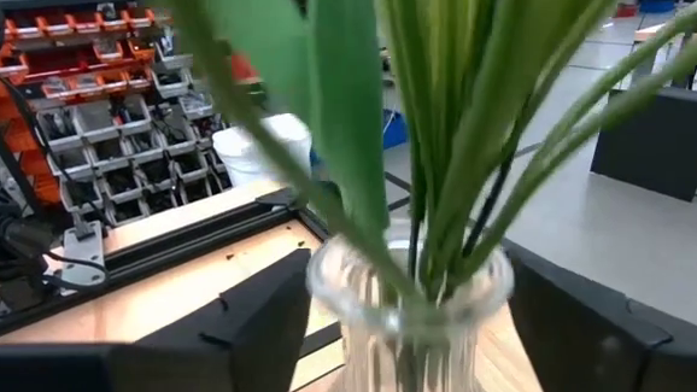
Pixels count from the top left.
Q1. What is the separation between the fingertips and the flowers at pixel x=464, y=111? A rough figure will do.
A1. 5 centimeters.

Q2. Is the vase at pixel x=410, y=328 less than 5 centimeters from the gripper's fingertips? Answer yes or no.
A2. Yes.

